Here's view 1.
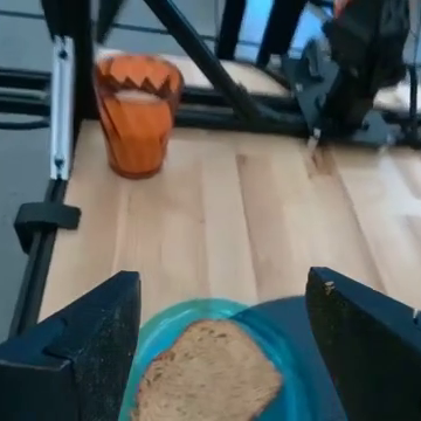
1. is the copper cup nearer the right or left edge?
left
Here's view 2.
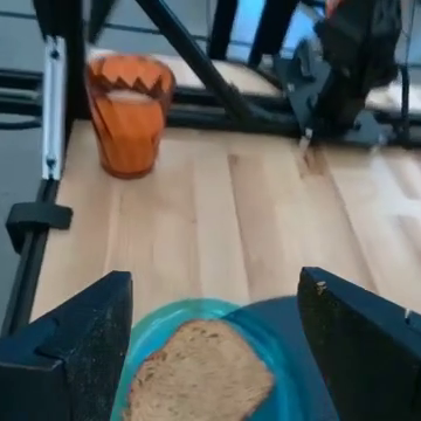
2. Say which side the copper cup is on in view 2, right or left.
left
